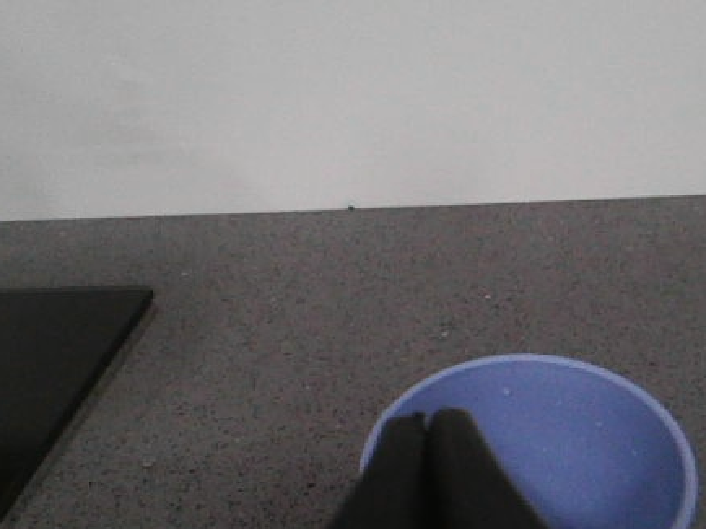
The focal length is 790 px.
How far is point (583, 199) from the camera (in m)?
0.545
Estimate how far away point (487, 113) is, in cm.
52.5
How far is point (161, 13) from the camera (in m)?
0.503
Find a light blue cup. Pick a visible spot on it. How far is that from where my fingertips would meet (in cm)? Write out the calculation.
Where the fingertips would meet: pixel (437, 472), depth ≈ 11.7 cm
Light blue cup: pixel (586, 445), depth ≈ 23.6 cm
Forward = object depth - fingertip depth = 23.6 - 11.7 = 11.9 cm
Right of the fingertips ≈ 4.5 cm
Down from the fingertips ≈ 2.4 cm
Straight-line distance = √(forward² + right² + down²) = √(11.9² + 4.5² + 2.4²) = 12.9 cm
